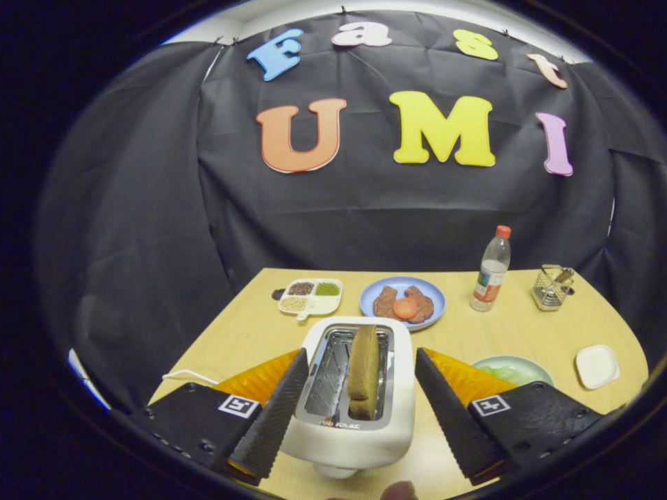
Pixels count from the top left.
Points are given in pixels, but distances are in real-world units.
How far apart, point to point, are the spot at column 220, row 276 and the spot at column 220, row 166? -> about 0.499 m
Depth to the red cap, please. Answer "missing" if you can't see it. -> about 0.364 m
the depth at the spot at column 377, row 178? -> about 0.697 m
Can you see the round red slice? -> yes
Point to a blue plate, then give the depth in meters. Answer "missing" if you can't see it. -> column 434, row 290, 0.534 m
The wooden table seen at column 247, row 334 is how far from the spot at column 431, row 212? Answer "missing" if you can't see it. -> about 0.694 m
